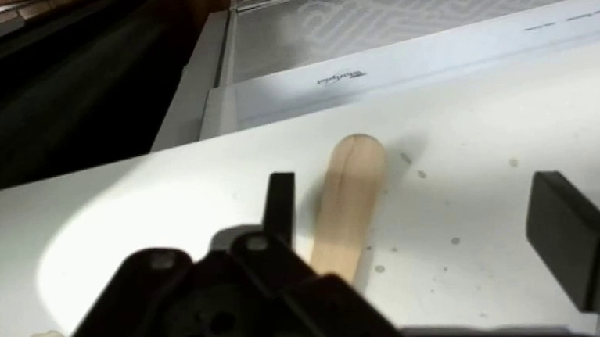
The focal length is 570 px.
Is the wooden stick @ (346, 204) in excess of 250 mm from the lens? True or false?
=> False
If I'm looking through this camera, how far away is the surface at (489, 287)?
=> Approximately 193 mm
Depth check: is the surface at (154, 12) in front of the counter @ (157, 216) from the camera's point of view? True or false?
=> False
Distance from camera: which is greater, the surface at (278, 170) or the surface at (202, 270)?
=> The surface at (278, 170)
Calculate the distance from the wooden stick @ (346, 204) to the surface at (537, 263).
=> Approximately 71 mm
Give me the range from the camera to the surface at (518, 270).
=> Approximately 191 mm
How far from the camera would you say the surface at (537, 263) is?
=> Approximately 191 mm
